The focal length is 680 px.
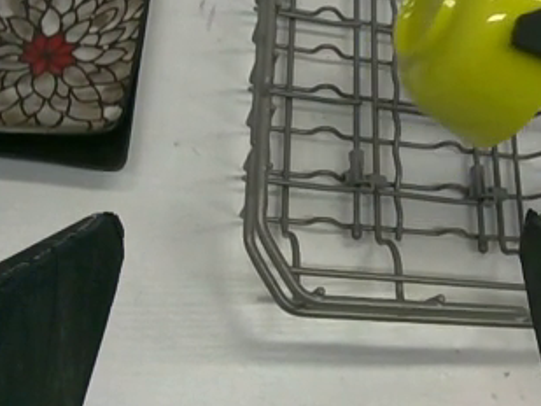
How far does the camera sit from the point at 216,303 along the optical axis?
39.5cm

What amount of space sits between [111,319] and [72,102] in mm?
121

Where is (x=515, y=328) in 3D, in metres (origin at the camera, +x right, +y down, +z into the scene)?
(0.151, 0.077, 0.414)

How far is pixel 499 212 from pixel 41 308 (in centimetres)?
36.5

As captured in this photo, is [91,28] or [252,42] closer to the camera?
[91,28]

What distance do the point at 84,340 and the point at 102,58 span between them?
0.293 metres

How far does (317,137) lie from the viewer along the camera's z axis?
0.429 metres

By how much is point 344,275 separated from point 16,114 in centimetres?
20.3

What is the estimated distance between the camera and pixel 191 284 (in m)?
0.396

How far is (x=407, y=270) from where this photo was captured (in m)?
0.415

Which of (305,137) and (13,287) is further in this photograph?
(305,137)

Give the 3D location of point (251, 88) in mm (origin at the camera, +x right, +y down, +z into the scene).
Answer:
(-11, -73, 432)

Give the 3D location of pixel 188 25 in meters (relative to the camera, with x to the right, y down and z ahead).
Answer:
(-0.053, -0.115, 0.443)

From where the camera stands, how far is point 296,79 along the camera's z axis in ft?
1.440

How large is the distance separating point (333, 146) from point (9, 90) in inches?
7.44

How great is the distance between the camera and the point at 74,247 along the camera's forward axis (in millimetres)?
130

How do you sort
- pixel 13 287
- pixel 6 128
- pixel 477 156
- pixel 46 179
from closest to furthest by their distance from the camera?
pixel 13 287 → pixel 6 128 → pixel 46 179 → pixel 477 156

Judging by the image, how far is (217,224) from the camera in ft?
1.337

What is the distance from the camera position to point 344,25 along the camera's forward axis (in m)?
0.452

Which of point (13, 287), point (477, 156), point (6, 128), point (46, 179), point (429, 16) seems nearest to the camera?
point (13, 287)

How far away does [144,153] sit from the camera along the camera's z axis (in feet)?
1.360

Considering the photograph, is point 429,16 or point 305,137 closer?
point 429,16

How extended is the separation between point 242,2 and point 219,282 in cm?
18.8
